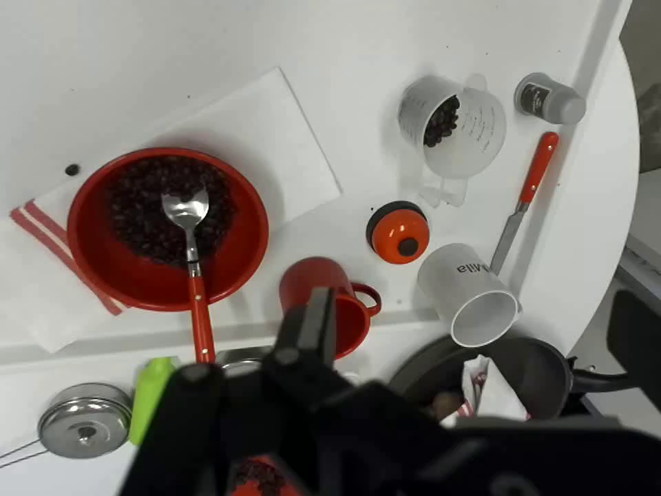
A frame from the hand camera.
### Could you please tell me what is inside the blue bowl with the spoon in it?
The bowl is red; it holds dark beans.

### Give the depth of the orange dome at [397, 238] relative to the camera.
53.3 centimetres

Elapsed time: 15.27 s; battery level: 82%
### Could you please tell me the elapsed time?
The elapsed time is 15.27 s.

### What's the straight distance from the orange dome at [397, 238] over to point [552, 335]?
36.6 centimetres

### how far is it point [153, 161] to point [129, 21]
11.0 centimetres

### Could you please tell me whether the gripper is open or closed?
It's hard to tell from this view.

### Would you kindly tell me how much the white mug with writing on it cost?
I'm sorry, but I can't tell the mug's price from the photo.

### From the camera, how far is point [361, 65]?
47.0 centimetres

